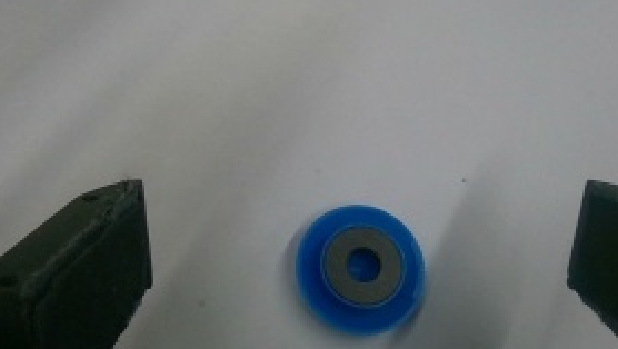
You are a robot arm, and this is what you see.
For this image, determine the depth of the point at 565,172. Roughly 13.4 cm.
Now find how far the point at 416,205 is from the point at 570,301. Roughly 4.5 cm.
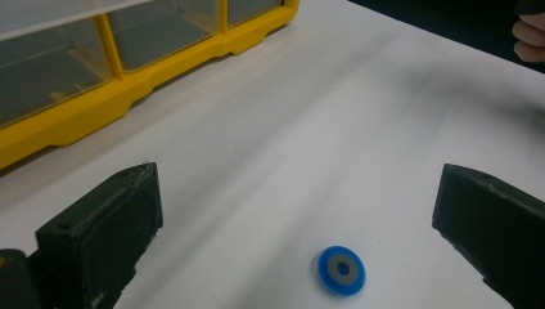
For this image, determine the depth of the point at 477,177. Roughly 7.6 cm.
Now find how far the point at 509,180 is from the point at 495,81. Roughly 18.1 cm.
